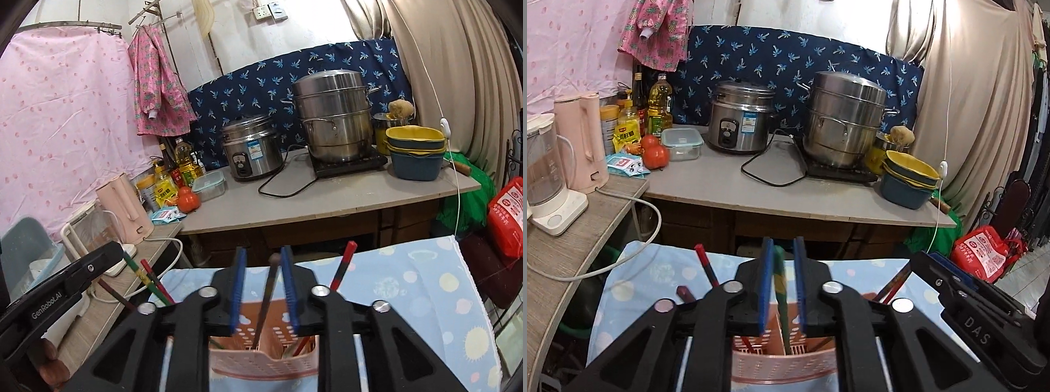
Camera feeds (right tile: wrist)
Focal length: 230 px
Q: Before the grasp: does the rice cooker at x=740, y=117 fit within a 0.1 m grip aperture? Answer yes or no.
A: no
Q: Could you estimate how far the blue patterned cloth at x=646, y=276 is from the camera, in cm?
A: 35.0
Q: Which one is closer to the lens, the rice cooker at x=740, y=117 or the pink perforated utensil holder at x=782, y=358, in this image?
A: pink perforated utensil holder
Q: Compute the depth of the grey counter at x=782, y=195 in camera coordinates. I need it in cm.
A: 65.0
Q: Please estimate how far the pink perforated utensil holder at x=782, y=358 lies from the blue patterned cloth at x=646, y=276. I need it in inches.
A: 12.4
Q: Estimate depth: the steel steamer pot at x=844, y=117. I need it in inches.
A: 27.5
